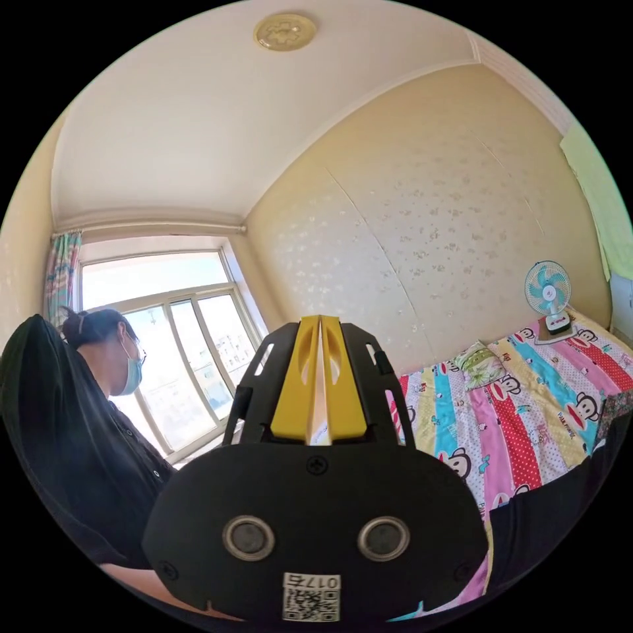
The real-world distance between point (219, 212) and point (425, 216) is approximately 2.18 m.
From the lens, point (210, 440) is about 1.26 m away.
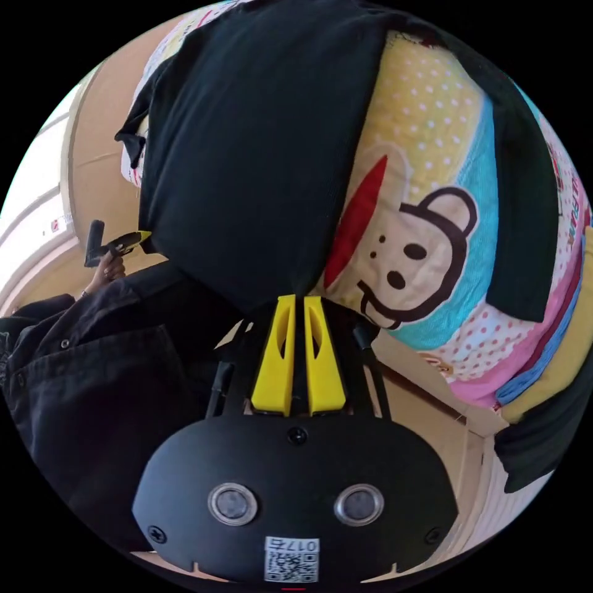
The real-world distance between point (371, 160) and point (434, 299) is approximately 0.17 m.
From the lens, point (421, 310) is about 0.18 m away.
